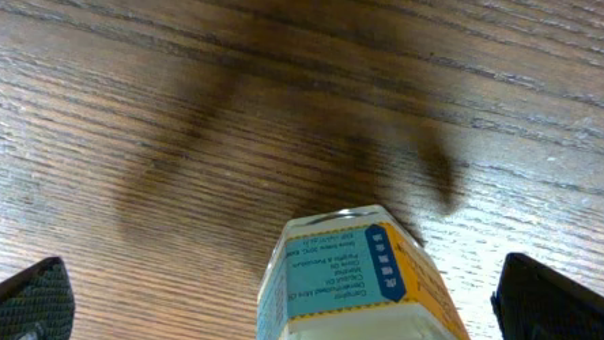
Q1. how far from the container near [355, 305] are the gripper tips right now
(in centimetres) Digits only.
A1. 2

